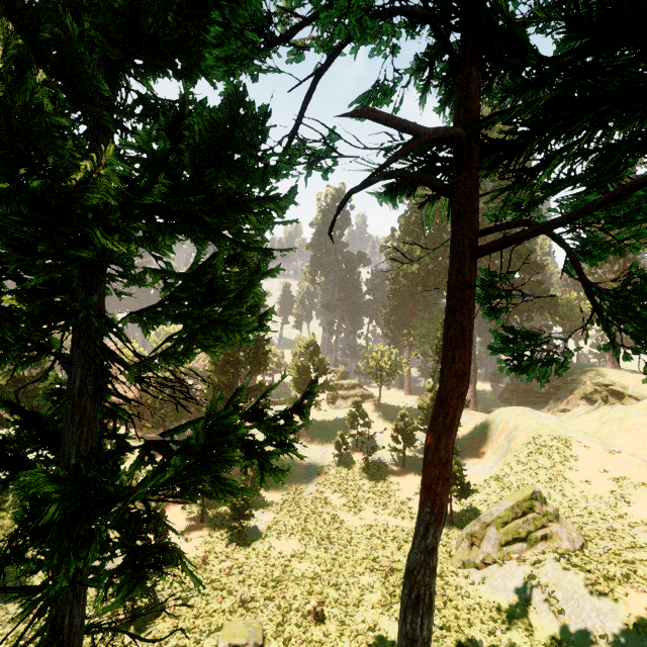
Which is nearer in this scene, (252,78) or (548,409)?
(252,78)

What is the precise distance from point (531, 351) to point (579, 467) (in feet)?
93.0

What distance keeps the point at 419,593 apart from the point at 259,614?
11984 mm

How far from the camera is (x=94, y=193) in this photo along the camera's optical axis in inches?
103

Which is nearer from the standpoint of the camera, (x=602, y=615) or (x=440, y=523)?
(x=440, y=523)

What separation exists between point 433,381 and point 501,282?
1384 inches

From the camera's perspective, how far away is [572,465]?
27.4 m

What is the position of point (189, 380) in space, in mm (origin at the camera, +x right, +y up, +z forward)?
(-31003, -13220, 74875)

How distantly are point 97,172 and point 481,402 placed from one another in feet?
222

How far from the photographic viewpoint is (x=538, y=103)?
16.8ft

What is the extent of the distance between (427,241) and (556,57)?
198 ft

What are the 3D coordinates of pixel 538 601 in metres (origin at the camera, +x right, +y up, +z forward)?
(8.94, -11.55, 13.47)

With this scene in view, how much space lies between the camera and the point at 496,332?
7852mm

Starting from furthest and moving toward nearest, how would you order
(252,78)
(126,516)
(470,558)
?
(470,558), (252,78), (126,516)

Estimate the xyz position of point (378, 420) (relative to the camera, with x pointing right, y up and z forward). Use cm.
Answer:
(810, -1419, 4753)

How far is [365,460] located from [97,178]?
3443cm

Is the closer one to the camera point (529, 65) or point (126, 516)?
point (126, 516)

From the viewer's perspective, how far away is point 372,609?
1475 cm

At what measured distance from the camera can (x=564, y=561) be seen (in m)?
14.0

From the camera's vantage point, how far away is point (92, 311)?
5414 mm

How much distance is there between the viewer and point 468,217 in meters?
6.18

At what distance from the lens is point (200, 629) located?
44.9ft

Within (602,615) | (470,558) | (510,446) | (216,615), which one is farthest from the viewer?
(510,446)
